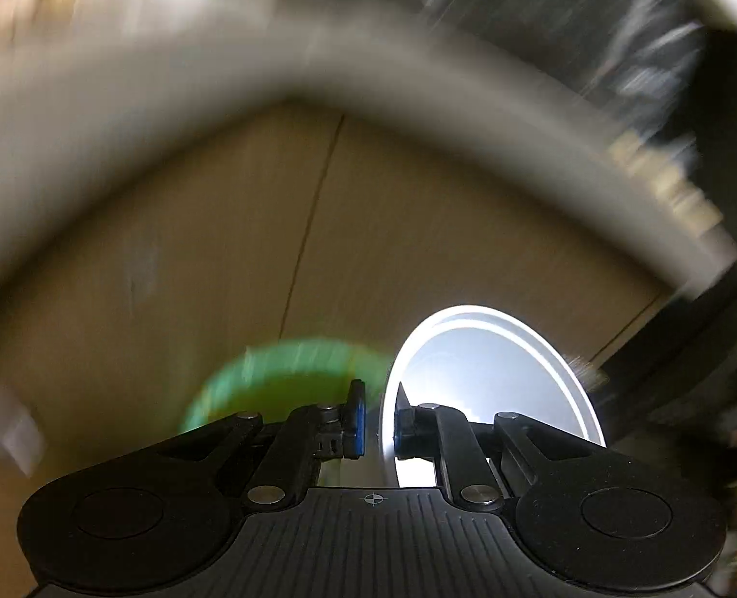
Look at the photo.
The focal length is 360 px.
[request] Which one is more in the foreground, point (x=105, y=87) or point (x=449, y=156)? Reply in plain English.
[reply] Going with point (x=105, y=87).
[request] Let me know the depth of point (x=313, y=521). No need to be exact. Reply in plain English.
[reply] Depth: 53 millimetres.
[request] camera to point (x=225, y=188) distance pls
No need to be exact. Reply in plain English.
[reply] About 261 millimetres from the camera.
[request] Nearer to camera: point (x=448, y=252), or point (x=399, y=165)? Reply in plain English.
[reply] Going with point (x=399, y=165).
[request] i need the depth for point (x=77, y=172)
No need to be exact. Reply in plain English.
[reply] Maybe 107 millimetres.
[request] Point (x=313, y=521) to point (x=77, y=172), how far? No need to be exact. Reply in plain English.
[reply] It's about 155 millimetres.
[request] distance from point (x=449, y=156) to point (x=225, y=188)? No need to be exact. Reply in plain English.
[reply] Around 178 millimetres, point to point.
